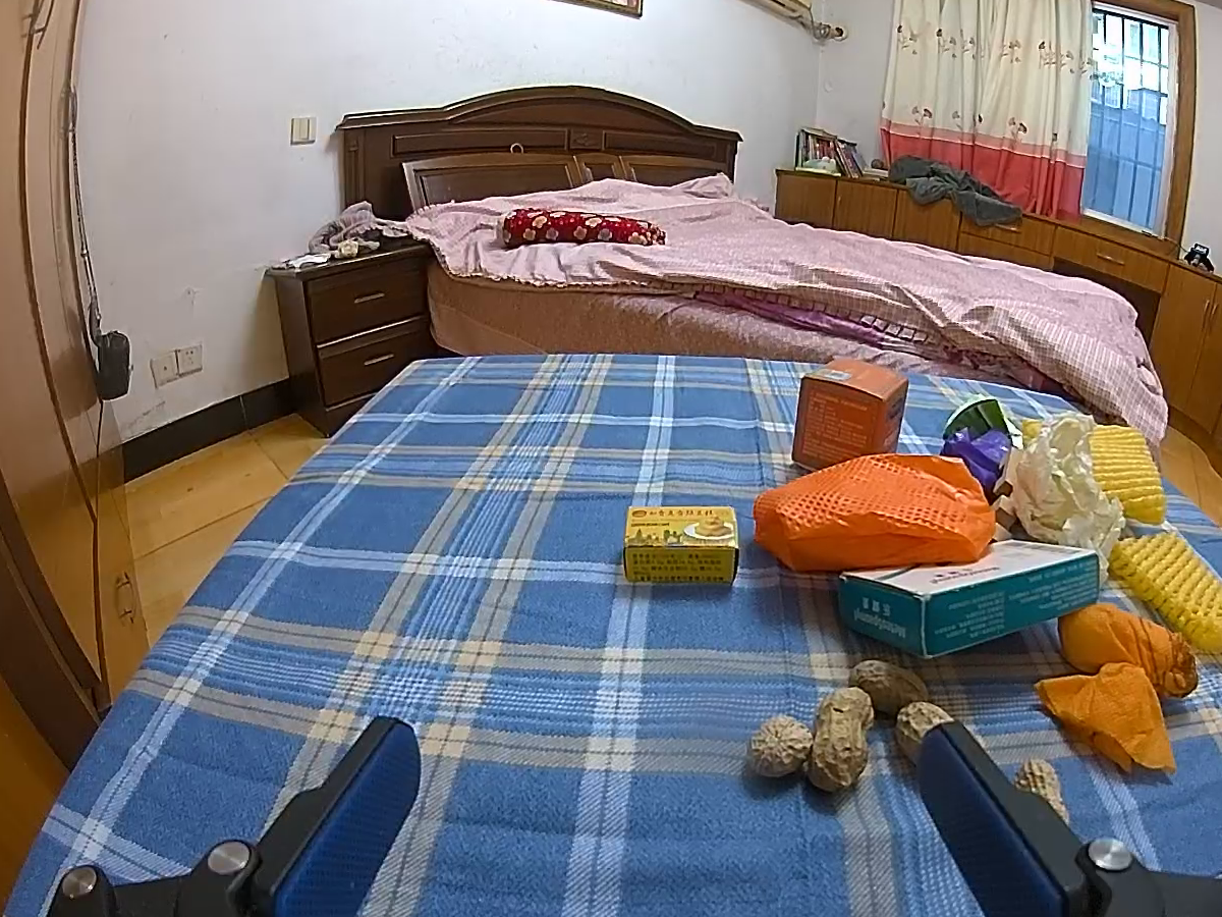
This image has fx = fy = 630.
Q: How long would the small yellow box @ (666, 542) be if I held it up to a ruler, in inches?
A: 1.6 inches.
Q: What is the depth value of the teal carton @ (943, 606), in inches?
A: 6.7 inches.
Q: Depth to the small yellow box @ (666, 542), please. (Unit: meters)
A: 0.224 meters.
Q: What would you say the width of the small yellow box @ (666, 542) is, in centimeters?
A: 2.8 centimeters.
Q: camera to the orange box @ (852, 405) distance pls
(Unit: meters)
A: 0.284 meters.
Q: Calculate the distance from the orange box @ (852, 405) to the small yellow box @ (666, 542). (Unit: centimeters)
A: 12.5 centimeters.
